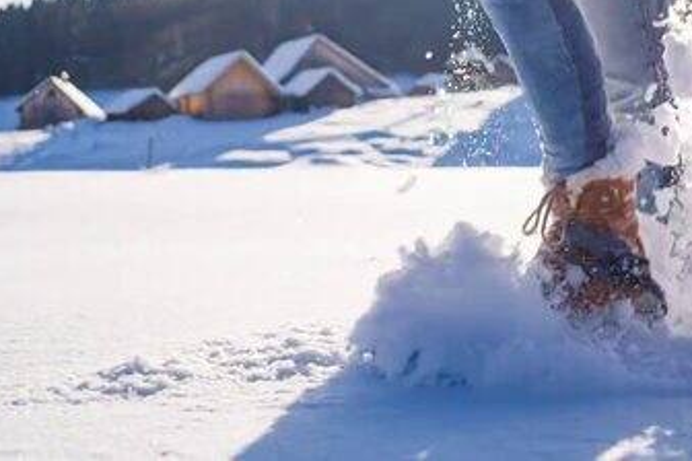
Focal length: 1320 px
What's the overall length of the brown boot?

0.28 m

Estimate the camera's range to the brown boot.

2.25 m

